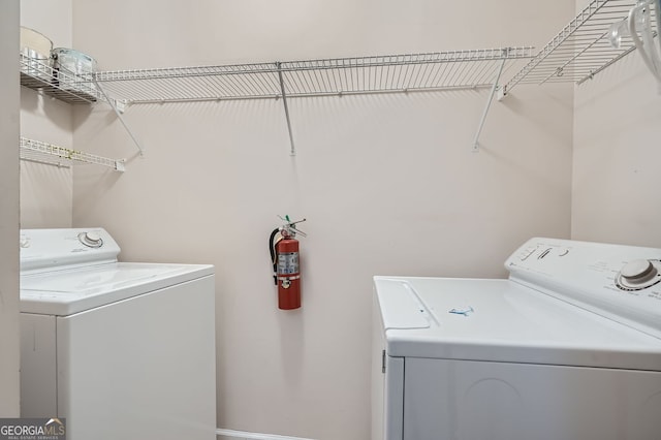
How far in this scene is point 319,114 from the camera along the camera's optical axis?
4.33 ft

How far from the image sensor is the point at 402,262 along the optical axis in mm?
1279

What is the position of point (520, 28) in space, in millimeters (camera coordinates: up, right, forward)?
(928, 918, 1210)

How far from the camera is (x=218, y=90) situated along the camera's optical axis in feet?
4.48

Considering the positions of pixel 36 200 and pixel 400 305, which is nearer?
pixel 400 305

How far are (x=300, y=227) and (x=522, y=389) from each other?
1033 millimetres

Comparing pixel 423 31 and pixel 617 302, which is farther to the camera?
pixel 423 31

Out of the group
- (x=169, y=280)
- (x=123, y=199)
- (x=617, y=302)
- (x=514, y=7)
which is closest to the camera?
(x=617, y=302)

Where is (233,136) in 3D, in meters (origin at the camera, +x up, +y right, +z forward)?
(0.46, -0.53, 1.38)

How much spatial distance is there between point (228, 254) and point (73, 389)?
2.51ft

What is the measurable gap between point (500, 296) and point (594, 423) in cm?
42

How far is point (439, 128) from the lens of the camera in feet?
4.14

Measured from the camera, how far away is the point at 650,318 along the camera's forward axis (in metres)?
0.55

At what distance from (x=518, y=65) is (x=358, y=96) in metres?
0.78

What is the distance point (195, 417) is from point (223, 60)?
1.79 meters

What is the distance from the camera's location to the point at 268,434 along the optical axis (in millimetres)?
1333

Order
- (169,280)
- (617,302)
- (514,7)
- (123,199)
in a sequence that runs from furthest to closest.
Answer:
(123,199) > (514,7) > (169,280) > (617,302)

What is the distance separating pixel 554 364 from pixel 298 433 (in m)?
1.31

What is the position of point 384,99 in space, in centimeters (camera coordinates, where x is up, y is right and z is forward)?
(62, 28, 128)

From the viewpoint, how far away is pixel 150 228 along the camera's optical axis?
142 centimetres

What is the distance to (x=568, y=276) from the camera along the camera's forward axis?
0.79 meters

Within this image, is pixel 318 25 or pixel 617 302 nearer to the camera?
pixel 617 302

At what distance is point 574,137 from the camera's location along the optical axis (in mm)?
1187
